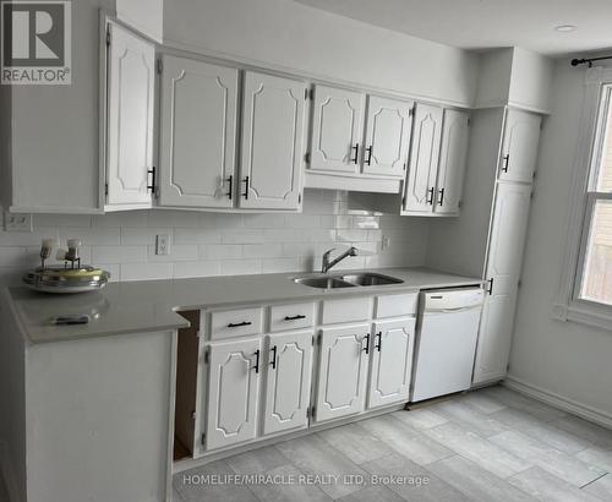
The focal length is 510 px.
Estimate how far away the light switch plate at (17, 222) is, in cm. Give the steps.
Endpoints: (2, 221), (32, 221)
Actual span ≈ 15.2 cm
Span in the image = 32 − 2 = 30 px
Depth = focal length × actual span ÷ span in the image = 510 × 15.2 ÷ 30 = 258.4 cm
